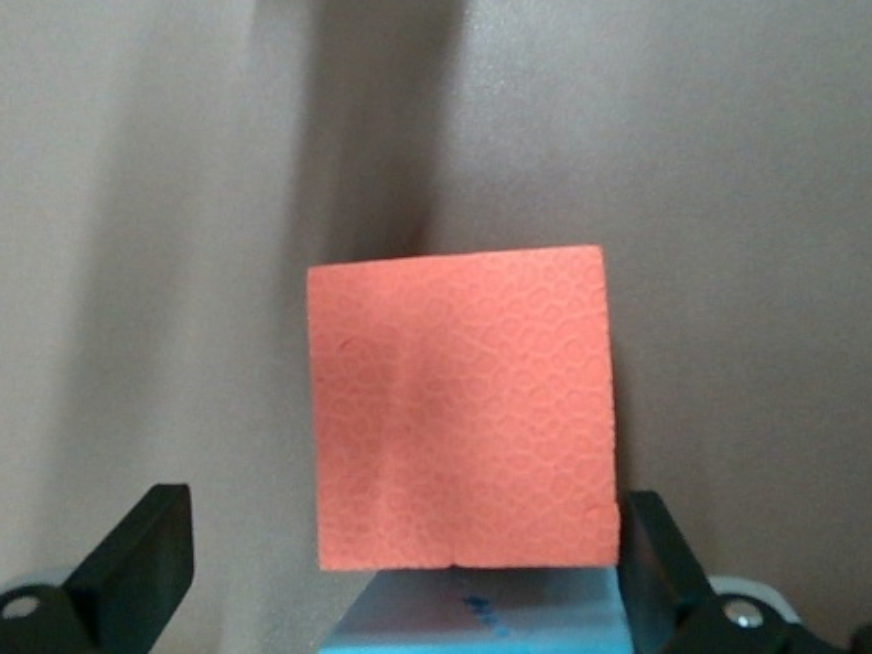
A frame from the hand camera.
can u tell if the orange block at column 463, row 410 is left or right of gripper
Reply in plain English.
Should be right.
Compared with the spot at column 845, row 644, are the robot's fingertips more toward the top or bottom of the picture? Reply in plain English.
The robot's fingertips are nearer the top of the picture than the spot at column 845, row 644.
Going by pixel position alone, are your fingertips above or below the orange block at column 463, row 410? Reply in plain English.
The fingertips appear below the orange block at column 463, row 410 in the camera image.
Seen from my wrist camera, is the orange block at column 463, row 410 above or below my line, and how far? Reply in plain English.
A correction of 3.5cm up.
